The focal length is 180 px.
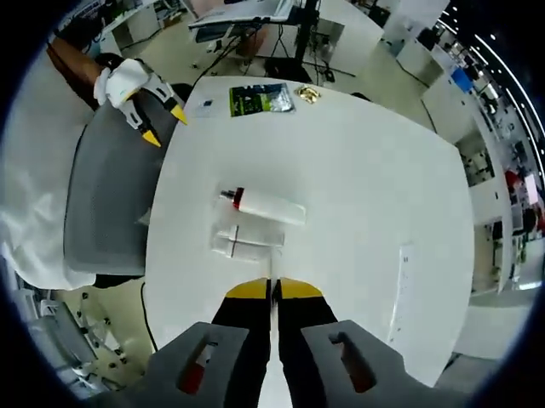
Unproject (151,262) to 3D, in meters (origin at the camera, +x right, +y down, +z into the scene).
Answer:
(-0.246, 0.125, 0.285)

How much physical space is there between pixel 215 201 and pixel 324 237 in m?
0.222

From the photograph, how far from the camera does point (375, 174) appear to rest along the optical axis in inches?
15.26

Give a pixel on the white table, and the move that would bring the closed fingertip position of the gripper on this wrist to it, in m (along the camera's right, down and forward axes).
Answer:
(366, 187), offset (0.202, -0.085, 0.247)

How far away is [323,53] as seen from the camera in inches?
56.08

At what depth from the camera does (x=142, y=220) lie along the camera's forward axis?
0.315m

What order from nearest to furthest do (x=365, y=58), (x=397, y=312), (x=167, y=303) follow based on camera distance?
(x=167, y=303) < (x=397, y=312) < (x=365, y=58)

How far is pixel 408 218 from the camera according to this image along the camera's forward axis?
370 mm

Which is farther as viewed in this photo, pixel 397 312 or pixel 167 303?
pixel 397 312

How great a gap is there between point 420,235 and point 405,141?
0.293 meters

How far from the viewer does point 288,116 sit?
1.312ft

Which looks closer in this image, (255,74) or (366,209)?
(366,209)

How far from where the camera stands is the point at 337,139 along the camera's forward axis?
0.399m

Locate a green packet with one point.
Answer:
[260,99]

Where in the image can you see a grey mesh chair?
(111, 195)

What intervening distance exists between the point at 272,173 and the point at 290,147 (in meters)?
0.075

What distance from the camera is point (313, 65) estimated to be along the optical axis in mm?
1506

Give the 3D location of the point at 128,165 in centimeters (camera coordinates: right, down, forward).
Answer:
(-31.0, -7.5, 28.6)

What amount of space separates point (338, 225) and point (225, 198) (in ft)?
0.753

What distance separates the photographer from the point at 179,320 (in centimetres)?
26.3
